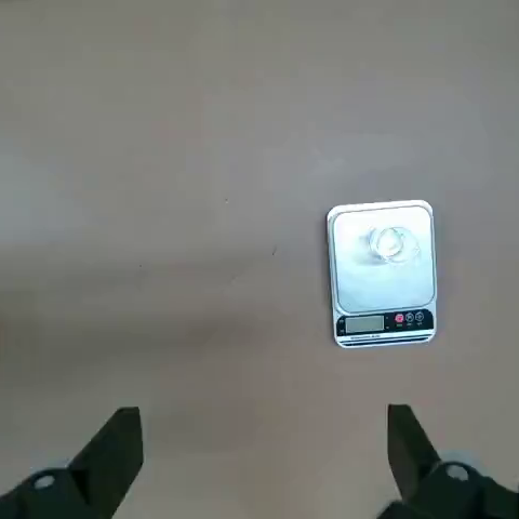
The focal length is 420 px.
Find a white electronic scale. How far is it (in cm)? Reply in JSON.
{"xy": [381, 274], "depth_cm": 57.7}
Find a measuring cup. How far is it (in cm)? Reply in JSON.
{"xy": [387, 242], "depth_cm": 56.7}
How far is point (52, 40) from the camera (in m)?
0.56
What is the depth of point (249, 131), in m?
0.58
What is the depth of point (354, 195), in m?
0.59
